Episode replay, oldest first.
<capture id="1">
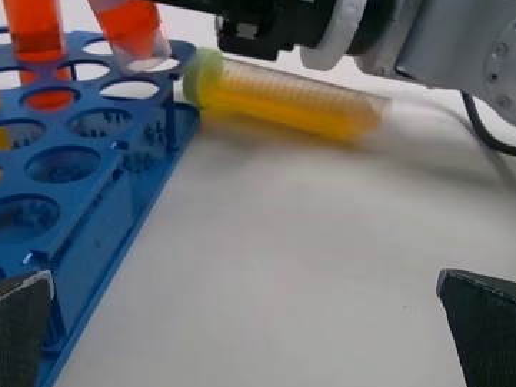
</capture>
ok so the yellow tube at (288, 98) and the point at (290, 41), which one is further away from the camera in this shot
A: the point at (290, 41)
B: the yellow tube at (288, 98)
B
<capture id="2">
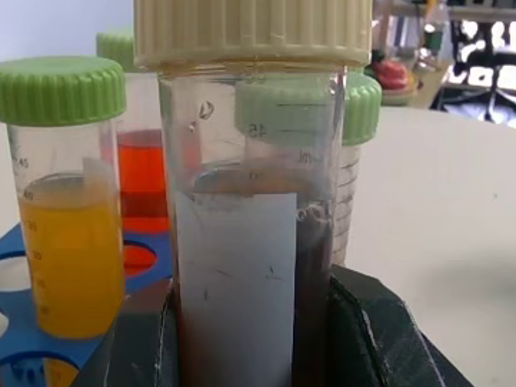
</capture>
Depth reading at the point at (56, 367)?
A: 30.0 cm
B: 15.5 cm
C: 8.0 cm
B
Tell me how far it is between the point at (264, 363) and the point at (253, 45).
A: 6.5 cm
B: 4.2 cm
B
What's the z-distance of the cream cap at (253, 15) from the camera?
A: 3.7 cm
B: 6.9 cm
B
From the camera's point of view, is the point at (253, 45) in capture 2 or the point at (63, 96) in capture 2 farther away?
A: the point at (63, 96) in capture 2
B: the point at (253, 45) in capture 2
A
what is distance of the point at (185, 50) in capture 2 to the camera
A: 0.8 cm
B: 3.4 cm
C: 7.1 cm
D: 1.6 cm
C
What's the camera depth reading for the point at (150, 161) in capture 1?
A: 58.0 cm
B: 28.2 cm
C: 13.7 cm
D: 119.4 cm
B
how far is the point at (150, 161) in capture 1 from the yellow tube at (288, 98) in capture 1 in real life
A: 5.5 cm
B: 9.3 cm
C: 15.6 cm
B
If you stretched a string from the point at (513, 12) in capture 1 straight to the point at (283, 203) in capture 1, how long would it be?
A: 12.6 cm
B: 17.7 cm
A
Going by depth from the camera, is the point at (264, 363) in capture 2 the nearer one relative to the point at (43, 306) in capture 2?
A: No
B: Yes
B
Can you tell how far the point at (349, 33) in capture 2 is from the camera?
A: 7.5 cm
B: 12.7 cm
A
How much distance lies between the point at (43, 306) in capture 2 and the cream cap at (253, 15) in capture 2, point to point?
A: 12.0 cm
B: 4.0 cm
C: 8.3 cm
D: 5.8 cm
A
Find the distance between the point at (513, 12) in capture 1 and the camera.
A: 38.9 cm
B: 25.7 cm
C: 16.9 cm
B
